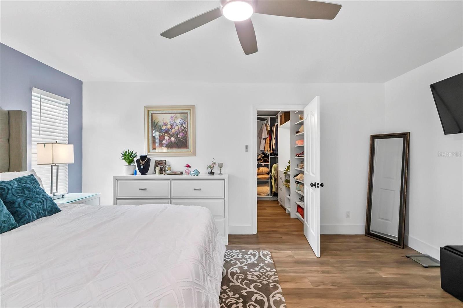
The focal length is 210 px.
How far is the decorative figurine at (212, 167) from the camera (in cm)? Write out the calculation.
Edge pixels: (214, 158), (210, 174)
True size ≈ 25.8 cm
Size in the image = sqrt((214 - 210)^2 + (174 - 158)^2) = 16 px
Depth = focal length * true size / size in the image = 210 * 25.8 / 16 = 338.6 cm
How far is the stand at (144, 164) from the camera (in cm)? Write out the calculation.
Edge pixels: (143, 154), (143, 174)
True size ≈ 30.9 cm
Size in the image = 174 - 154 = 20 px
Depth = focal length * true size / size in the image = 210 * 30.9 / 20 = 324.4 cm
